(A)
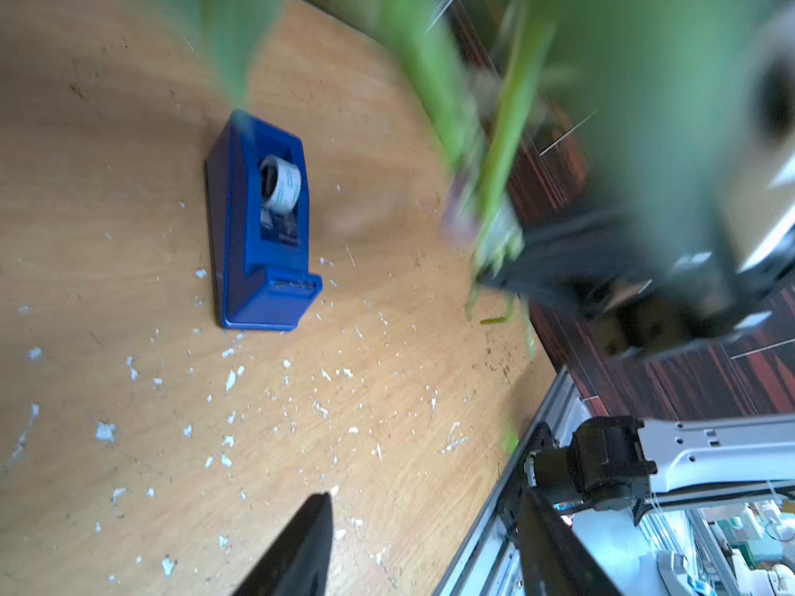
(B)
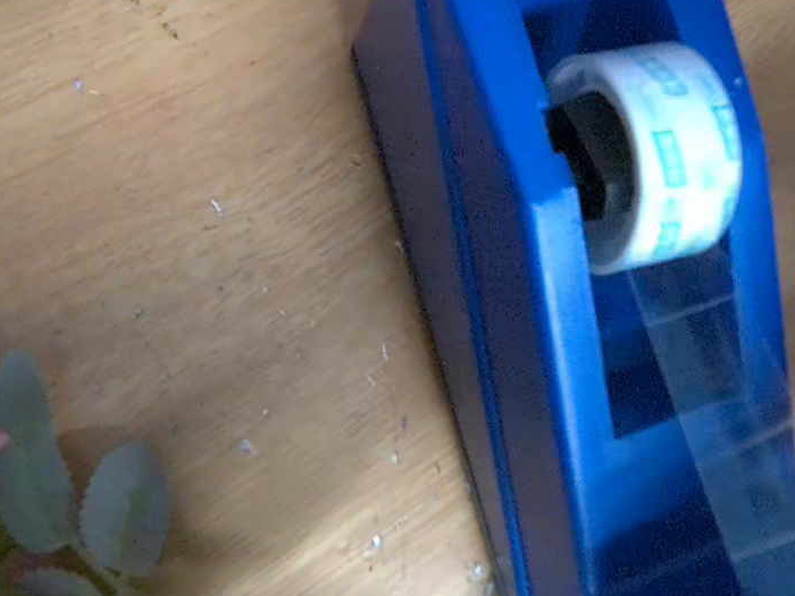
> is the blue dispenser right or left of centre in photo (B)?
right
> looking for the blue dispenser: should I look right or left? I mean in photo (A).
left
